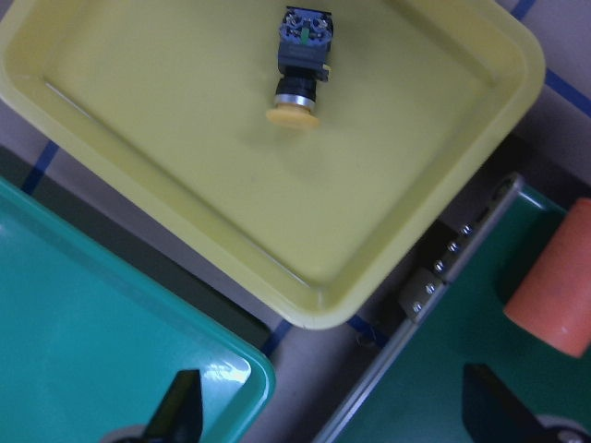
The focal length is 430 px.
Q: how much distance between gripper fingers and the orange cylinder
(A) 0.16m (B) 0.24m (C) 0.11m
A: (A) 0.16m
